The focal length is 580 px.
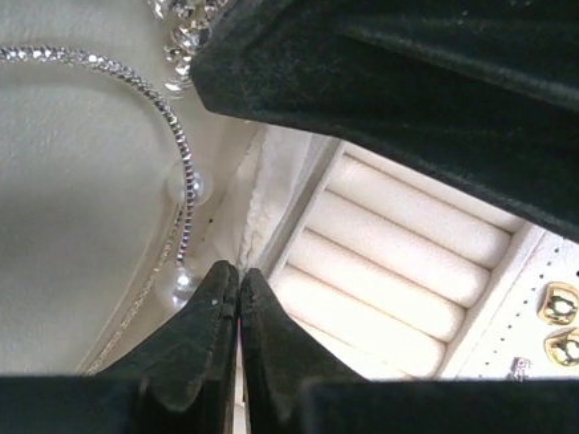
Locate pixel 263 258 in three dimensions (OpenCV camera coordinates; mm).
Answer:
(-9, 13, 189)

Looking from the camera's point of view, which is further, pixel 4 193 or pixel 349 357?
pixel 349 357

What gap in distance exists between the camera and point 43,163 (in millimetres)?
94

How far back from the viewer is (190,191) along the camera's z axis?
13.7 cm

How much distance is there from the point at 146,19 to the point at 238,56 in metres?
0.023

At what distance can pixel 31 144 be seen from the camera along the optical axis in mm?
89

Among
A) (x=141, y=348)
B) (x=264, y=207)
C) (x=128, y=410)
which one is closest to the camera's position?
(x=128, y=410)

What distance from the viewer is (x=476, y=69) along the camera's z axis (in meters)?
0.066

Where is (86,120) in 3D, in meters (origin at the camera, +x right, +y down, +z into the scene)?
(-0.035, -0.017, 0.097)

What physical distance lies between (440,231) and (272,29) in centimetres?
12.1

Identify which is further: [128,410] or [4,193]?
[4,193]

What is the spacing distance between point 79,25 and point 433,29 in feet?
0.169

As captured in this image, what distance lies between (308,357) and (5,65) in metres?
0.061

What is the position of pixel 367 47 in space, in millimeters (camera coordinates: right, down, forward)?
(10, -22, 76)

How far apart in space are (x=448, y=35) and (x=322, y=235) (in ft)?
0.405

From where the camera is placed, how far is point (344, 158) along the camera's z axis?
18.4 centimetres

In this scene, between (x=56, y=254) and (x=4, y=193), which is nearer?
(x=4, y=193)

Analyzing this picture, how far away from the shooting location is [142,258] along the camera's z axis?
0.139 meters

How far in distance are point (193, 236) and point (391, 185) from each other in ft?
0.223

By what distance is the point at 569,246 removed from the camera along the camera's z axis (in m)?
0.173

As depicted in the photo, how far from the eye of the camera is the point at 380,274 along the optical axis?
18.8cm

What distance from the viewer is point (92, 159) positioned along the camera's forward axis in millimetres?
104

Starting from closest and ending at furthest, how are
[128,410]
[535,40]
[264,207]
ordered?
[128,410] → [535,40] → [264,207]
